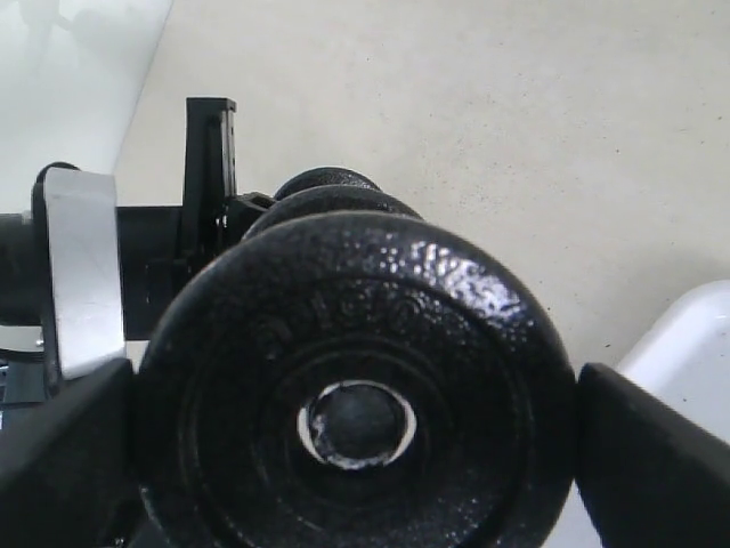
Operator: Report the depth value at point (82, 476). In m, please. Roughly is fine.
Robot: About 0.08 m from the camera.
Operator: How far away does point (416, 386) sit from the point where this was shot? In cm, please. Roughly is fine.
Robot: About 9 cm from the camera.
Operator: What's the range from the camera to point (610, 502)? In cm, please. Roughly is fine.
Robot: Depth: 9 cm.
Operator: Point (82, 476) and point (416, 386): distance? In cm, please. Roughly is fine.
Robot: Roughly 5 cm.
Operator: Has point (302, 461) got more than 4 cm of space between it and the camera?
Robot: Yep.
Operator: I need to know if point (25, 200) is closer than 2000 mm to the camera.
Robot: Yep.
